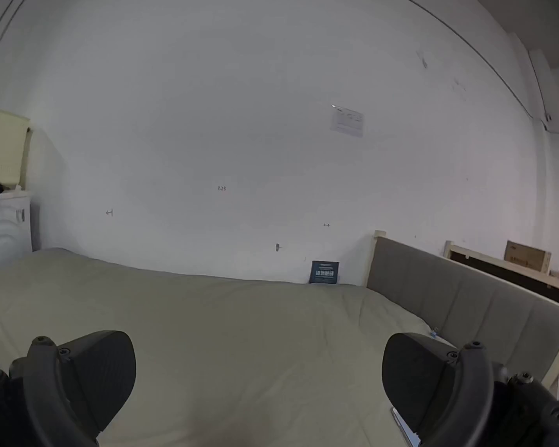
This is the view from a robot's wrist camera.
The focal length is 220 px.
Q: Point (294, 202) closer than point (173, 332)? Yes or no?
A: No.
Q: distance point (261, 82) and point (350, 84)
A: 22.3 inches.
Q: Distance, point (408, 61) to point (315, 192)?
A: 53.8 inches.
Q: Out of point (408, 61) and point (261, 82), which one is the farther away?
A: Point (408, 61).
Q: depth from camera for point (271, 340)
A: 24.8 inches.
